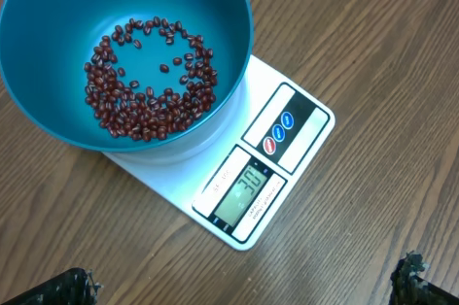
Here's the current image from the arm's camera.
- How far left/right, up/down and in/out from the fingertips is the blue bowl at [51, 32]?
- 14.7 centimetres to the left, 6.6 centimetres up, 19.0 centimetres forward
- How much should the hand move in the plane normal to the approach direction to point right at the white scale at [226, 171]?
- 1.6 centimetres to the left, 4.4 centimetres down
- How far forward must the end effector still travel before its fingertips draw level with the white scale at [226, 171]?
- about 17.4 centimetres
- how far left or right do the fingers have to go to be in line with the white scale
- 1.6 centimetres to the left
